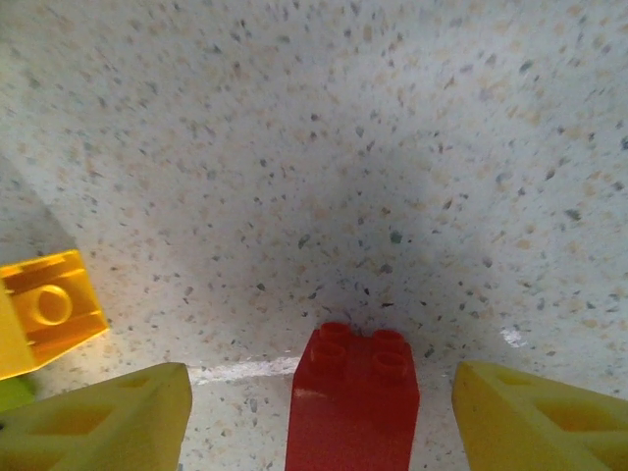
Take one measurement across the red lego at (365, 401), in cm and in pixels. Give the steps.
Physical size ≈ 3.2 cm
Endpoints: (291, 394), (418, 406)
Size in pixels = √((418 − 291)² + (406 − 394)²) = 128 px
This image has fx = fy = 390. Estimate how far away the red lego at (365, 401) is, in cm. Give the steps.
Distance from the camera = focal length × physical size ÷ size in pixels = 390 × 3.2 ÷ 128 = 9.8 cm
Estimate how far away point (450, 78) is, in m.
0.109
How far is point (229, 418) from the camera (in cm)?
13.7
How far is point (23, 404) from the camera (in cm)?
14.0
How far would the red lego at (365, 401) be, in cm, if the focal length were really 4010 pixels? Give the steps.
Distance from the camera = focal length × physical size ÷ size in pixels = 4010 × 3.2 ÷ 128 = 100.2 cm
